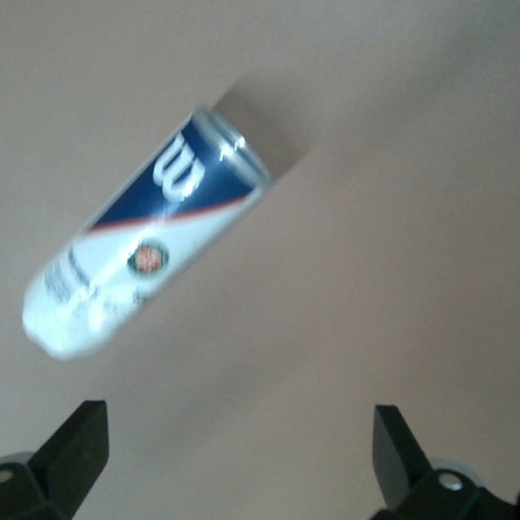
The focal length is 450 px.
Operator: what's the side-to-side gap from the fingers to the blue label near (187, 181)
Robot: Measured sideways from the fingers, the position of the blue label near (187, 181) is 4.3 centimetres left.
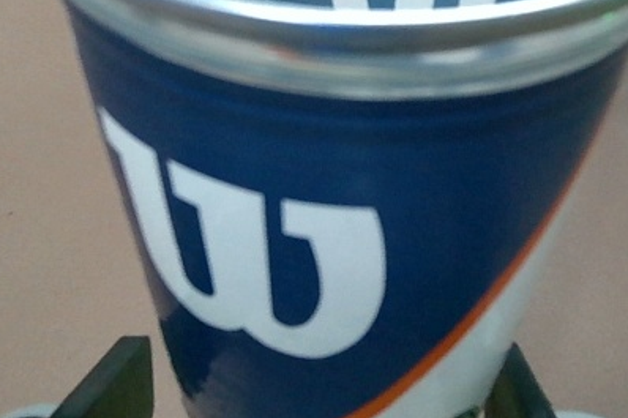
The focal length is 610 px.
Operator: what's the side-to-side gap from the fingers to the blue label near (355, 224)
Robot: Measured sideways from the fingers, the position of the blue label near (355, 224) is 1.0 centimetres right.
